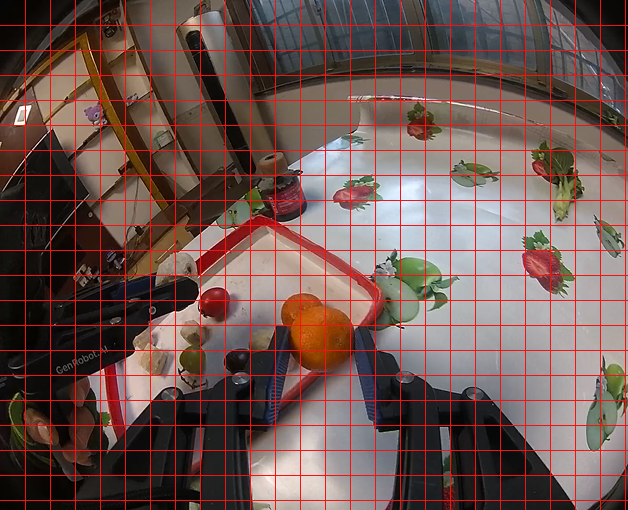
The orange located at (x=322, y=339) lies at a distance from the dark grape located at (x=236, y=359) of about 106 mm.
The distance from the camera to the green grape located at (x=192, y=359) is 193 mm.
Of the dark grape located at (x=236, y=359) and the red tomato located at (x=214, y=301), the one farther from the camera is the red tomato.
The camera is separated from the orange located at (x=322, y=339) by 112 mm.
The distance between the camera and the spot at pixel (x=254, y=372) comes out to 84 mm.
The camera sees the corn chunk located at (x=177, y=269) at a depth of 155 mm.
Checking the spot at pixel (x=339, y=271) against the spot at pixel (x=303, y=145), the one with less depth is the spot at pixel (x=339, y=271).
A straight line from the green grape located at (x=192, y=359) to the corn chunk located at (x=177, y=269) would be 94 mm long.
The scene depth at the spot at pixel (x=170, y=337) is 240 mm.
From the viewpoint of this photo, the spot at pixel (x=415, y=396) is 69 mm away.
